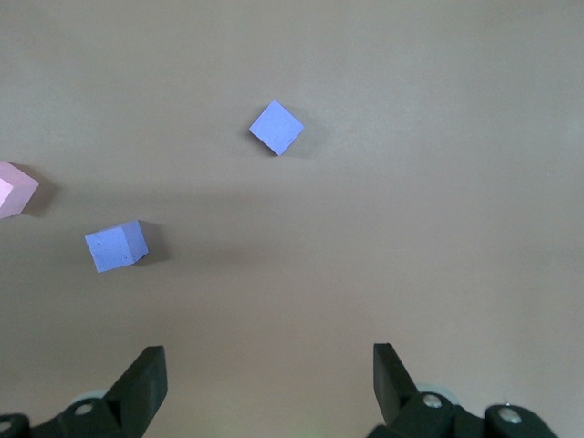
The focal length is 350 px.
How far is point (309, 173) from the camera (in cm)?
59.7
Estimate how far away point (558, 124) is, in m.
0.598
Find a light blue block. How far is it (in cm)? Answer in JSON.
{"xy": [276, 127], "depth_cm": 52.9}
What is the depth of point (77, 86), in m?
0.550
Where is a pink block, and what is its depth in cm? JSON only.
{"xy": [16, 186], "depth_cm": 52.2}
